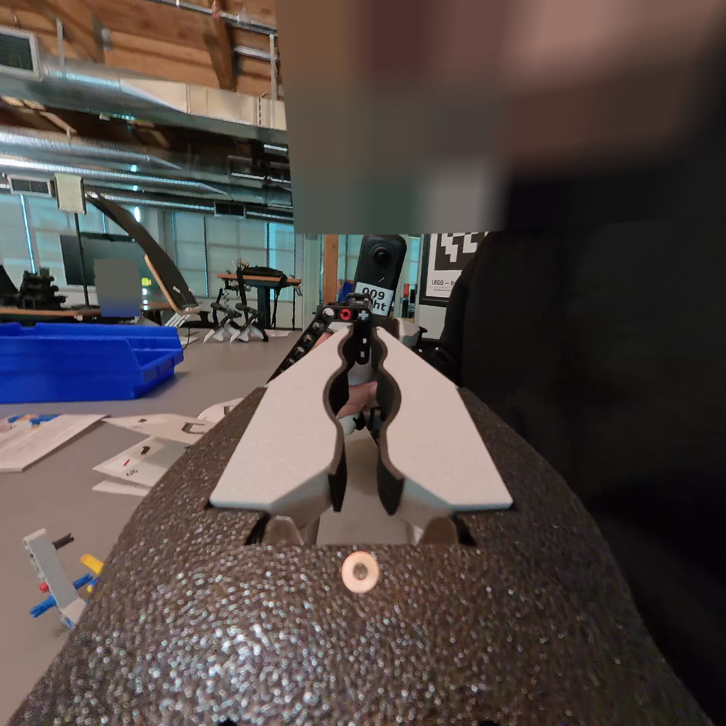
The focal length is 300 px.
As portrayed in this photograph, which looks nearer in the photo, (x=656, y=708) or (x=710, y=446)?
(x=656, y=708)

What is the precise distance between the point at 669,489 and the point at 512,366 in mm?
148

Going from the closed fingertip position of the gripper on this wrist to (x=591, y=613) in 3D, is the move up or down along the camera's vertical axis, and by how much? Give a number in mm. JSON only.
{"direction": "down", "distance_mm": 54}

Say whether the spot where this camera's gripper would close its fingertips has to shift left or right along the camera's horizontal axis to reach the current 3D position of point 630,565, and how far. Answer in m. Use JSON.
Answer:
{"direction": "right", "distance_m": 0.166}

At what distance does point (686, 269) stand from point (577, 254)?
7.7 centimetres

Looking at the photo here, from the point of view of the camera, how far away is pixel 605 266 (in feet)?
0.731

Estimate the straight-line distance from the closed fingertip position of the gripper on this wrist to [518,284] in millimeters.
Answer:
223

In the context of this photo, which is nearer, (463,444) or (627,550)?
(463,444)

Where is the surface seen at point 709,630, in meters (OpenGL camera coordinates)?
(0.184, -0.142, -0.162)

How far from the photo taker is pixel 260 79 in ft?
11.394

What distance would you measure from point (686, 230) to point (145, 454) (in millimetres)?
467

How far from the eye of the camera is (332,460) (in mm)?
73

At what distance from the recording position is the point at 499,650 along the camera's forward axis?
42 millimetres

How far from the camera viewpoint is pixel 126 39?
3.124 metres

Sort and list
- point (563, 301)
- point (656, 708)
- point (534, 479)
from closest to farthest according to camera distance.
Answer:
point (656, 708) → point (534, 479) → point (563, 301)

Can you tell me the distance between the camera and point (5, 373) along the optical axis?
44.5 centimetres

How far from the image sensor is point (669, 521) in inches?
6.96

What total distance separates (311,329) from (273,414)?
91 mm

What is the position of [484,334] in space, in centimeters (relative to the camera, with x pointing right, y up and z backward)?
(13.6, 3.2, -34.1)

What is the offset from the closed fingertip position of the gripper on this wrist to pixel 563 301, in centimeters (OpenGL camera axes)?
(16.7, 3.6, -10.1)

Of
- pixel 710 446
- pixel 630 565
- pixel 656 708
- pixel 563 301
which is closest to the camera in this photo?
pixel 656 708

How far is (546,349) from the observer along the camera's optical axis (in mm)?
266

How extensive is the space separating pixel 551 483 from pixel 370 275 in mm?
271

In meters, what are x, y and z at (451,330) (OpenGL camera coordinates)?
(0.124, 0.046, -0.430)

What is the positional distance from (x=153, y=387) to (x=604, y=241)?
677 millimetres

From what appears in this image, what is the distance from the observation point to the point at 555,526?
0.060 m
